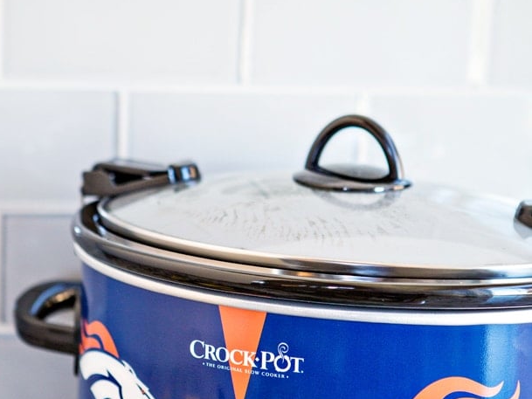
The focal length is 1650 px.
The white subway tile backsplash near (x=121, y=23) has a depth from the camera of 103 centimetres.
